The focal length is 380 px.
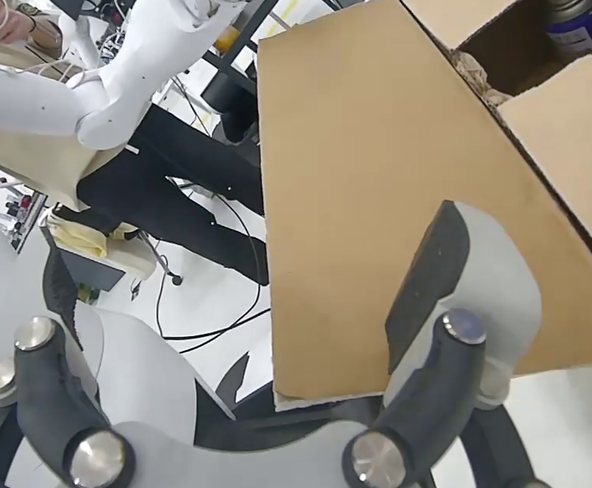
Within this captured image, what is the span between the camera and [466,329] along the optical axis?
0.258 ft

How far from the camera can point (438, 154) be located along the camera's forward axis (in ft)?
0.59

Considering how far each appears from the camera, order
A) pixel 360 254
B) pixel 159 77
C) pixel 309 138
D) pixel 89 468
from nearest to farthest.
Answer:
pixel 89 468, pixel 360 254, pixel 309 138, pixel 159 77

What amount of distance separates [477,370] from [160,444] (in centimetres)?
5.7

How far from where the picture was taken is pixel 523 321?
0.275ft

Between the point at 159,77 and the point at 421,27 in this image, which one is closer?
the point at 421,27

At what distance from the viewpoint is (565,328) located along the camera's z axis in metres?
0.14

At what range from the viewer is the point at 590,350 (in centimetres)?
13.1

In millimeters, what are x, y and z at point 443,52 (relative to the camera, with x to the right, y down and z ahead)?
(88, -111, 221)

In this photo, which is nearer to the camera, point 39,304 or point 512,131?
point 39,304

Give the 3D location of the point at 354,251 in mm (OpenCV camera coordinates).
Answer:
(23, 6, 167)

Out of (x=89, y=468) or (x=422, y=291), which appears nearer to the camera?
(x=89, y=468)

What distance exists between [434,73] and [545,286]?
12.8 cm

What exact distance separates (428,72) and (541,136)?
0.08m

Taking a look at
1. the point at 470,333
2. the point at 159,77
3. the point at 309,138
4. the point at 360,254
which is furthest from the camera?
the point at 159,77

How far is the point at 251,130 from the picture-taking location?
1.49 meters

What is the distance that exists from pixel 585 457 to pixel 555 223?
0.19 metres

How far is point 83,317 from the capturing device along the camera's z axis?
1.347 feet

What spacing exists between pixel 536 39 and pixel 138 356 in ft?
1.64

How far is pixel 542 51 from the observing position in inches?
10.77

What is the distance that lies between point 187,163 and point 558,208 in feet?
2.60

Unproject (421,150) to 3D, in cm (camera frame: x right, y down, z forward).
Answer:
(5.9, -4.1, 18.3)

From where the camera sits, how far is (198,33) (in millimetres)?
421
